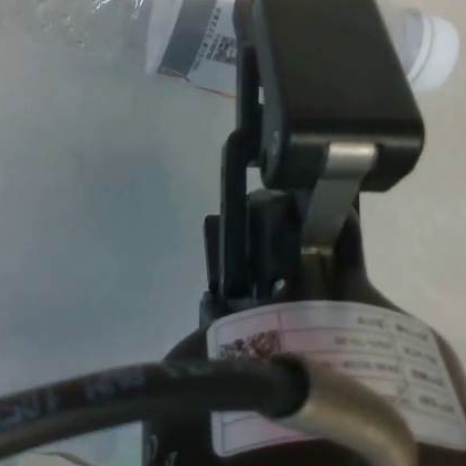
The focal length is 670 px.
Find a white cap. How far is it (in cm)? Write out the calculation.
Pixel: (434, 64)
Endpoints: (420, 53), (457, 62)
Apparent size = sqrt((457 - 420)^2 + (62 - 53)^2) = 38 px
Actual size: about 1.6 cm
Depth = focal length * actual size / apparent size = 670 * 1.6 / 38 = 28.2 cm
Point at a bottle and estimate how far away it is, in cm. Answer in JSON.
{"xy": [140, 2], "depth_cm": 23.7}
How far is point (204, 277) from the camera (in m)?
0.429
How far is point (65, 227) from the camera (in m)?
0.399
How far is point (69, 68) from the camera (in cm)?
32.6
